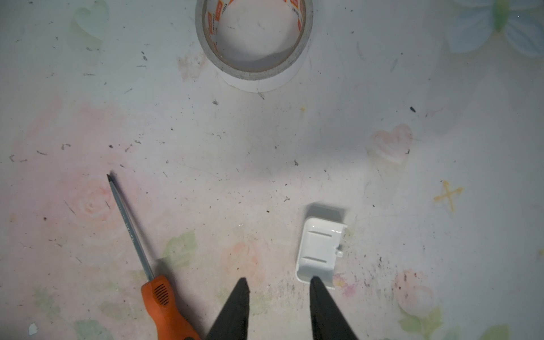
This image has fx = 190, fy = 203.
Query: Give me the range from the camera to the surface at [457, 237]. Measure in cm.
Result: 17 cm
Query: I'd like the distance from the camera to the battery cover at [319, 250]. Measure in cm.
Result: 18 cm
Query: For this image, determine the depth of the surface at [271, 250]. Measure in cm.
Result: 18 cm
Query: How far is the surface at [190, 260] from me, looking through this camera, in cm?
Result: 18 cm
